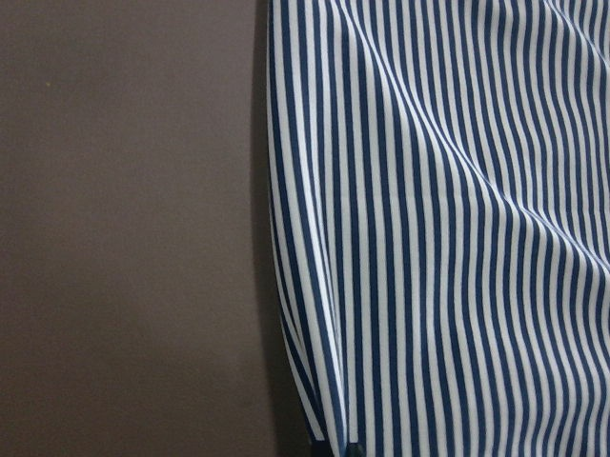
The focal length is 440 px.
**At what distance from the camera does point 109,230 appear?
1) 0.10 m 2) 0.15 m 3) 0.24 m 4) 0.37 m**
2

**Which of point 162,361 or point 441,54 is the shorter distance from the camera?
1) point 162,361 2) point 441,54**
1

**Where along the depth axis is point 278,431, counting from the camera?
1) 0.30 m 2) 0.08 m 3) 0.16 m 4) 0.56 m**
3

**distance from camera to point 9,102?
1) 0.09 m 2) 0.15 m**
2

